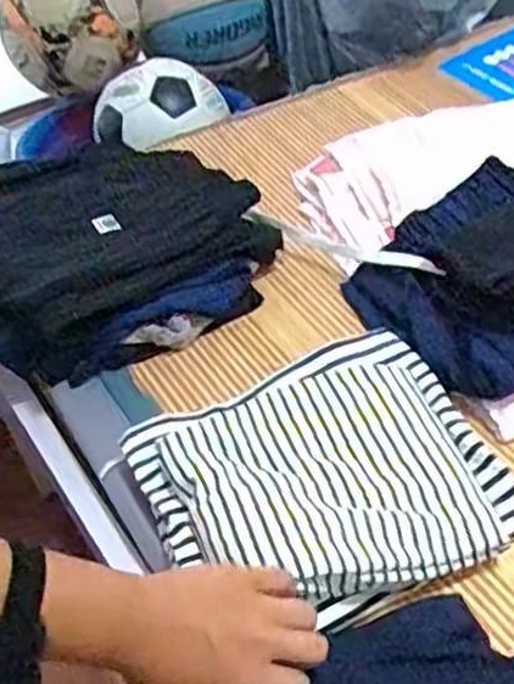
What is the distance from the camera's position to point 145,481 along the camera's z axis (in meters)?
0.660

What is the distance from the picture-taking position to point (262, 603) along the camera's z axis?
48.3 cm

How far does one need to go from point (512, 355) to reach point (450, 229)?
17.0 cm

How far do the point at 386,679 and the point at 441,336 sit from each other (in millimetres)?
317

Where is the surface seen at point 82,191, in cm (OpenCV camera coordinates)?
(-17.8, -15.2, 87.2)

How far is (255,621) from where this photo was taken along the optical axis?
18.71 inches

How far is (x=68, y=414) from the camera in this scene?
30.57 inches

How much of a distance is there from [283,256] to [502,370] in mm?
276

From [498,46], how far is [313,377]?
69.5 cm

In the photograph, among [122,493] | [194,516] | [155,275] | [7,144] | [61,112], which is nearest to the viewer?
[194,516]

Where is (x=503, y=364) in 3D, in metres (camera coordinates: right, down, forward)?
(0.214, 0.019, 0.698)

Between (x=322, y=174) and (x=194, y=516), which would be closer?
(x=194, y=516)

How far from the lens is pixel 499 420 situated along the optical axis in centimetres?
69.8

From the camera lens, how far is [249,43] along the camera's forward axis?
138.1cm

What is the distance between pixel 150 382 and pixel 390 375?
0.221 metres

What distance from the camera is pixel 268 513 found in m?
0.598

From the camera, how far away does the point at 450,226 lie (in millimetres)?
815

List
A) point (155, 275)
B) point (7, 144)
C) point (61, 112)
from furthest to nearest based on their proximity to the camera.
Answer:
1. point (61, 112)
2. point (7, 144)
3. point (155, 275)

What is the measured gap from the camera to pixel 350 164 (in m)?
0.950

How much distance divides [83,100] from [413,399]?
0.888 m

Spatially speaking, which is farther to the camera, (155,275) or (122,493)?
(155,275)

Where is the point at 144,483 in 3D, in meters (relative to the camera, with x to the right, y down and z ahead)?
(-0.091, 0.115, 0.661)
